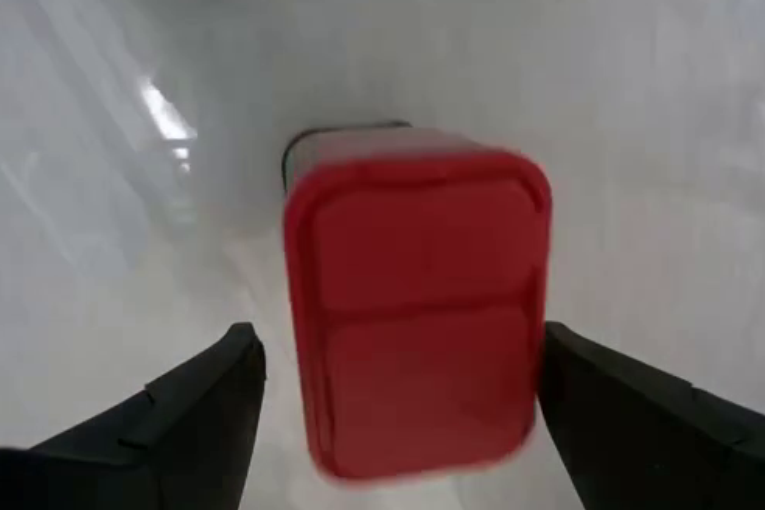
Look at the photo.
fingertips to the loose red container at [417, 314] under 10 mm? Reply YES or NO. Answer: NO
